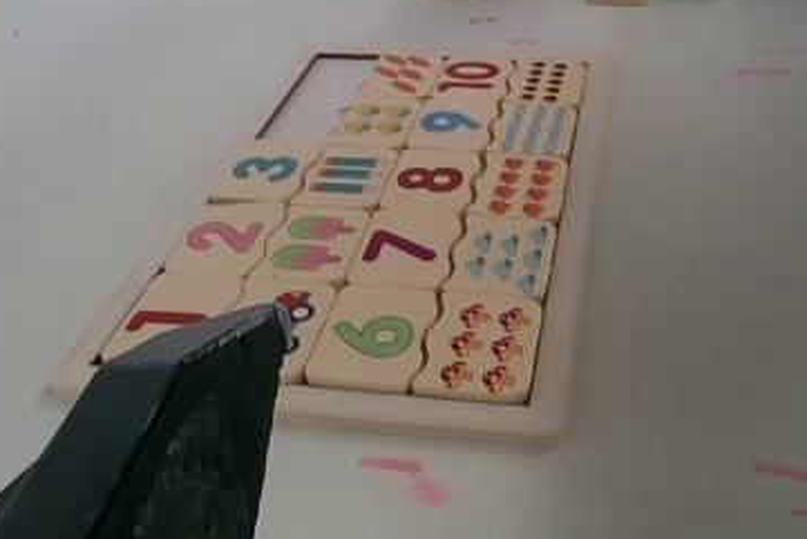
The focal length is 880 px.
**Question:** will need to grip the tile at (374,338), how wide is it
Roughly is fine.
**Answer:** My estimate is 3 centimeters.

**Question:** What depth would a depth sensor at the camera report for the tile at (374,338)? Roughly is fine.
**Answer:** I'd estimate 23 centimeters.

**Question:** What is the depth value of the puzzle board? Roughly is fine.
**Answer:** I'd estimate 28 centimeters.

